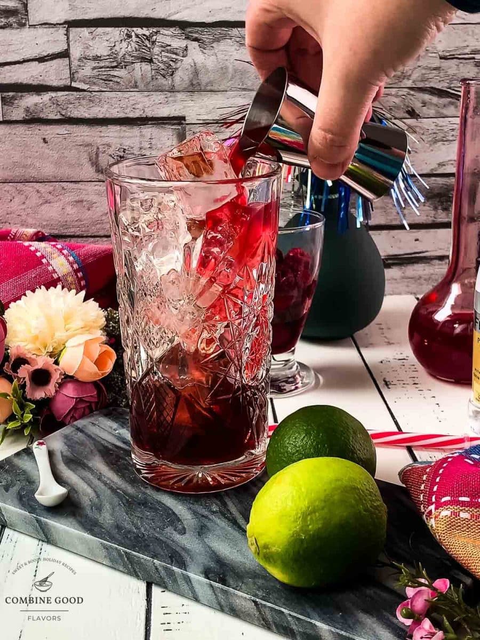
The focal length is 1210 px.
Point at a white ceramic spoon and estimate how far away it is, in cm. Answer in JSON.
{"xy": [47, 478], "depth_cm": 59.9}
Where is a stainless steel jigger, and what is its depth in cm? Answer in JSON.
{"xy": [290, 145], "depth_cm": 60.7}
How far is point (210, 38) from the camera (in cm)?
89.9
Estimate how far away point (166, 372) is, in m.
0.597
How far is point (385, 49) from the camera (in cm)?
49.9
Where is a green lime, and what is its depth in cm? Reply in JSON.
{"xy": [318, 522], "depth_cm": 51.3}
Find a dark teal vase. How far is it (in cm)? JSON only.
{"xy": [345, 281], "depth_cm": 80.3}
